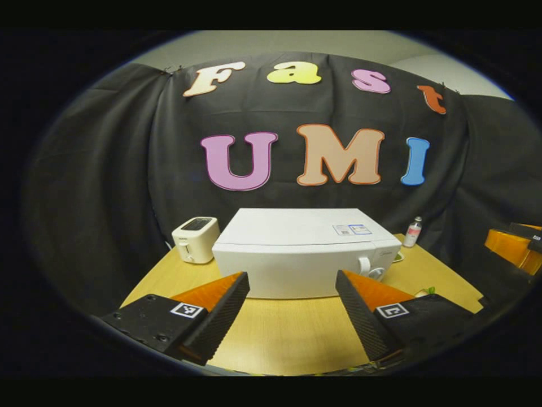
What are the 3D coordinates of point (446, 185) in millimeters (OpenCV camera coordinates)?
(787, -103, 519)

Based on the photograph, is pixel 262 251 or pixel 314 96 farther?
pixel 314 96

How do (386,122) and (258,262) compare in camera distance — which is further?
(386,122)

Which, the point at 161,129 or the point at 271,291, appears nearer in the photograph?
the point at 271,291

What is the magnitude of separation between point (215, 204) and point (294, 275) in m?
0.520

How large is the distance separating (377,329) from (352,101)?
81.7 cm

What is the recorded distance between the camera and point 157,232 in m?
0.775

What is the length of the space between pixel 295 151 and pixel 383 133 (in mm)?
387

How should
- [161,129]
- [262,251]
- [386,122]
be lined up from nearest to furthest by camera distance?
[262,251] → [386,122] → [161,129]

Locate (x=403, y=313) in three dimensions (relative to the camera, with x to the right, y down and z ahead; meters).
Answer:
(0.065, 0.064, 0.056)

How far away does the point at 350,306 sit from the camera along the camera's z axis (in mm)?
100

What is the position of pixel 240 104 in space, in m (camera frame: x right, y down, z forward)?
(-0.135, -0.453, 0.627)

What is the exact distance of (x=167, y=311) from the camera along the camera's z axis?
0.067 metres

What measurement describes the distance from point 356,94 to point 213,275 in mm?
983

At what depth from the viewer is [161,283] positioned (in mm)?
464

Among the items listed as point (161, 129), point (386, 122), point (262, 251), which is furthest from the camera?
point (161, 129)

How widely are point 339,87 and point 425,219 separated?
778 millimetres

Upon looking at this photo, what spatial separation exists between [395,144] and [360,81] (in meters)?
0.366

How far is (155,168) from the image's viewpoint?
0.707m

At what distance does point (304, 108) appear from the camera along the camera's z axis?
606 millimetres

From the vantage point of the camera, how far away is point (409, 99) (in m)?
0.482

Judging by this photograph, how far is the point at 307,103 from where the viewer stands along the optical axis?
59.9cm

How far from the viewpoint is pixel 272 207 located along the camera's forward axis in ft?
2.380
